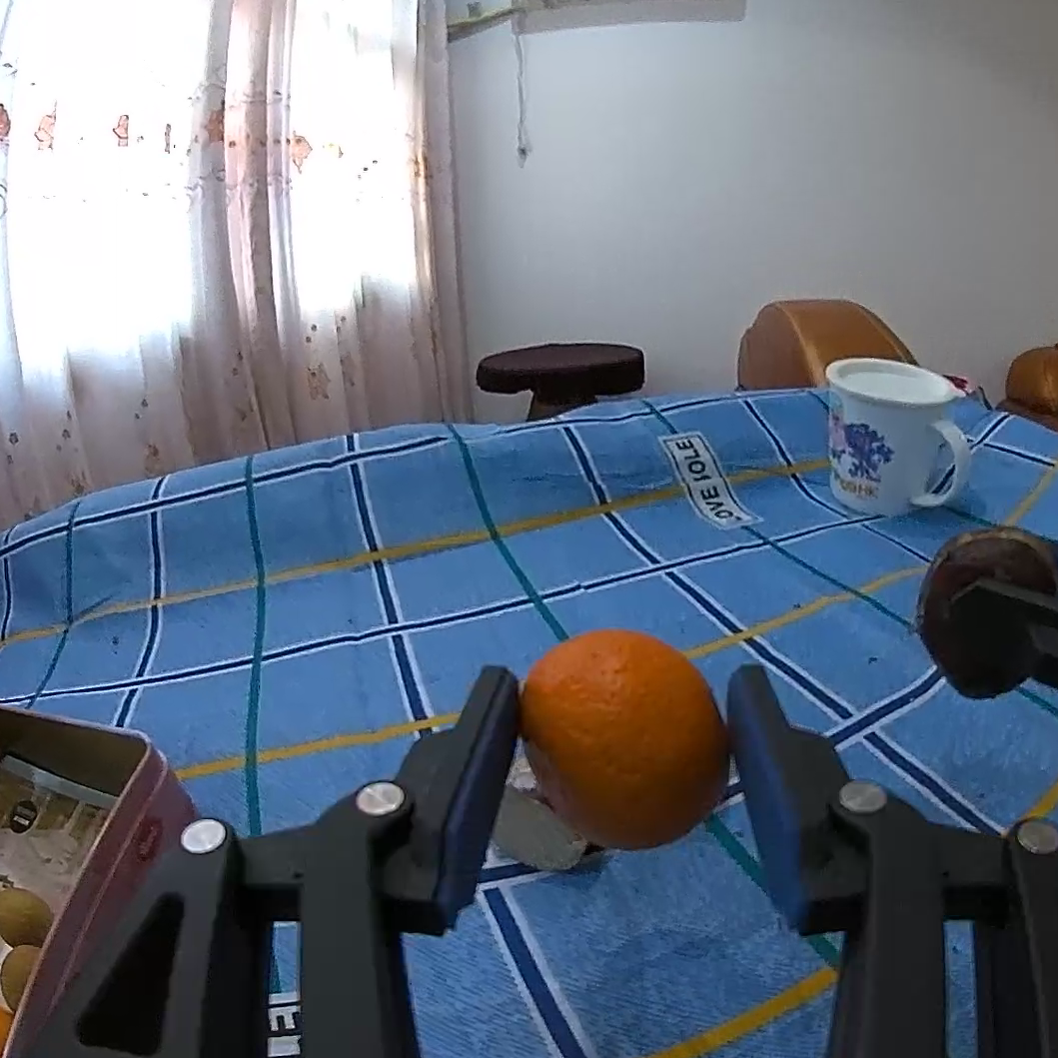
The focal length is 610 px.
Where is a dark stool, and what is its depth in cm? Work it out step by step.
Location: (562, 372)
Edge pixels: (486, 393), (644, 361)
Size in the image = √((644 - 486)² + (393 - 361)²) = 161 px
Real size ≈ 56.6 cm
Distance from the camera = focal length × real size / size in the image = 610 × 56.6 / 161 = 214.4 cm
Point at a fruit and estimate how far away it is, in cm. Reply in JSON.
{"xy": [983, 560], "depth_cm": 12.3}
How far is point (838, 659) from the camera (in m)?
0.263
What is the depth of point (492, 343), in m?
2.499
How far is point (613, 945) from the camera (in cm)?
14.7
